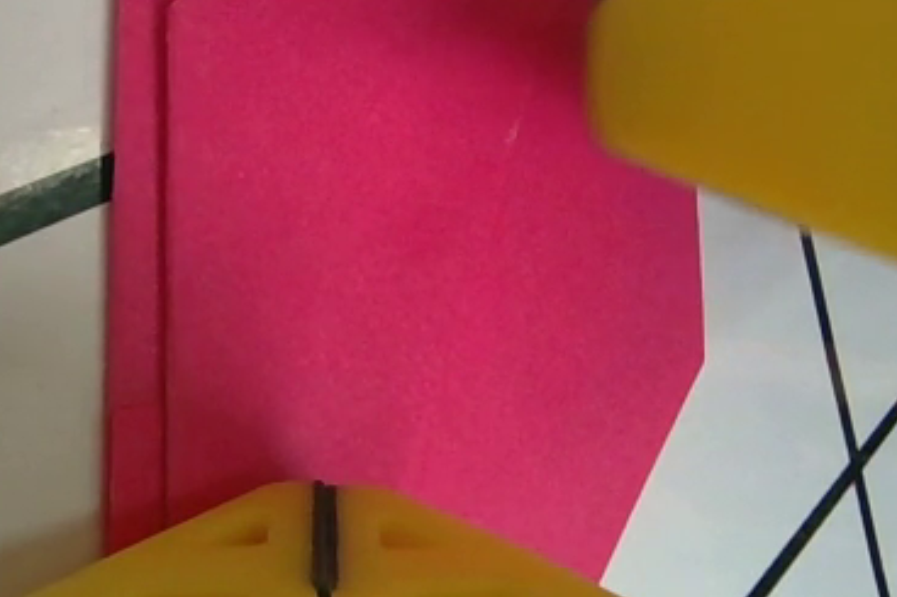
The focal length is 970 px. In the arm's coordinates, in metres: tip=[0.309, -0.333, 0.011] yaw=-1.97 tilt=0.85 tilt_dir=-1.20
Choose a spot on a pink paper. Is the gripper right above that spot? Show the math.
Pink paper: pixel (430, 298)
Spot straight below the gripper: (295, 524)
Gap right in the image ≈ 0.018 m
Gap up in the image ≈ 0.023 m
Image right, in the arm's axes = (cos(yaw), sin(yaw)) = (cos(-1.97), sin(-1.97)) = (-0.389, -0.921)
Image up, in the arm's axes = (-sin(yaw), cos(yaw)) = (0.921, -0.389)
Move = gap right * image right + gap up * image up = 0.018 * (-0.389, -0.921) + 0.023 * (0.921, -0.389) = (0.014, -0.026) m
New position = tip + move = (0.309, -0.333) + (0.014, -0.026) = (0.323, -0.359) m
Length of the move = sqrt(0.014^2 + (-0.026)^2) = 0.030 m
Lined up (within 0.02 m)? 0.030 >= 0.02, so no
